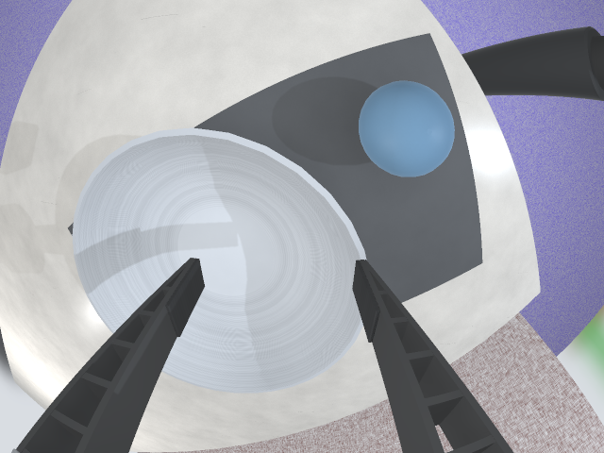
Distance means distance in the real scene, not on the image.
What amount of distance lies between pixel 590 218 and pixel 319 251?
2736mm

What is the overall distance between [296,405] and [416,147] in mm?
341

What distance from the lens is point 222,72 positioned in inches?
5.57

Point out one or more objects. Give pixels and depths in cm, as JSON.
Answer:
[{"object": "bowl", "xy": [243, 245], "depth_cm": 18.7}, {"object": "ball", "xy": [406, 128], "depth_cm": 10.8}]

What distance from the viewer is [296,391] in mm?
274

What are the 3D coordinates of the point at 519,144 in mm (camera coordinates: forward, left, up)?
(1014, -1220, 458)

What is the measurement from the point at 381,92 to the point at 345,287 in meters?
0.115

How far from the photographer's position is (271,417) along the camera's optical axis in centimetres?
30.9

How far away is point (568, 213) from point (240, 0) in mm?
2333

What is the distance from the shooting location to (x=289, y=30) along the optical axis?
0.131 m

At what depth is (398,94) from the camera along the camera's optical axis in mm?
108

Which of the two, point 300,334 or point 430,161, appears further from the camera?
point 300,334

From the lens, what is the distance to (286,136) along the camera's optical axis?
0.525 feet

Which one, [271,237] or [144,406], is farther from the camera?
[271,237]

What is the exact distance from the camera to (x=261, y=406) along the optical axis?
0.292 m

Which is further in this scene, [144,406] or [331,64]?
[331,64]

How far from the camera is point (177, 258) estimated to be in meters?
0.190

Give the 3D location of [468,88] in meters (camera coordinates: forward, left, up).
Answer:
(0.144, -0.125, 0.104)
